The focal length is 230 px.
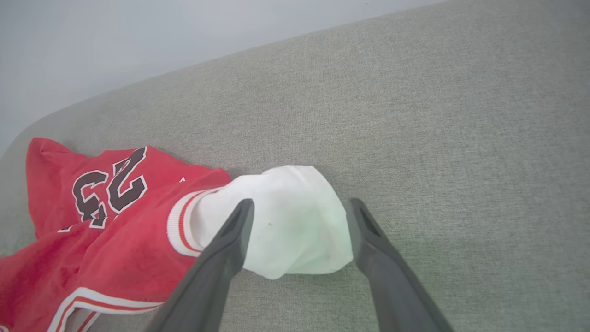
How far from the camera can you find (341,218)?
0.150 meters

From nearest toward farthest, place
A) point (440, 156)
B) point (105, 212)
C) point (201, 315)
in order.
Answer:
point (201, 315) → point (440, 156) → point (105, 212)

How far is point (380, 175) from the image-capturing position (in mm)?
190

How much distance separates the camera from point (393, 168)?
0.190 m

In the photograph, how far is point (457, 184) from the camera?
0.172 metres

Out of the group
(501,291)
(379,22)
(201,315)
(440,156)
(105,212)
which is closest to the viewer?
(201,315)

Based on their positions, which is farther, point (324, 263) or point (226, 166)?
point (226, 166)

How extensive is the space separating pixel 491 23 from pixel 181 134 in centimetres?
37.2

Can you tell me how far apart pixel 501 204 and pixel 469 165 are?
34 mm

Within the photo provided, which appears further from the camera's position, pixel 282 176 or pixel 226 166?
pixel 226 166

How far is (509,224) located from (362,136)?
12.3 centimetres

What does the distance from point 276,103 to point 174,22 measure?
0.340 m

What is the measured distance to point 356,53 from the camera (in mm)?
262

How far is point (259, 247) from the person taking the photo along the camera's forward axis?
0.431 feet

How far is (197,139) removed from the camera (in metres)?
0.265

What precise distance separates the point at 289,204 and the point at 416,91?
0.170 meters

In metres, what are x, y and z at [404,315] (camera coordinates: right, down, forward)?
(0.028, 0.039, 0.058)

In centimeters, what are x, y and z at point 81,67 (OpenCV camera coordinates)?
(-48.9, -22.6, 49.8)

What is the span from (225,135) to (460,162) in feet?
0.736

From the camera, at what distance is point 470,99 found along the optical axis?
199 mm

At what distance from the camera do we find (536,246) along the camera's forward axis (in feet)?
0.473

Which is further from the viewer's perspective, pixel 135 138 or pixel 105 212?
pixel 135 138

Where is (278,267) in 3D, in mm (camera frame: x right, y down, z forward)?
(-10, 62, 138)
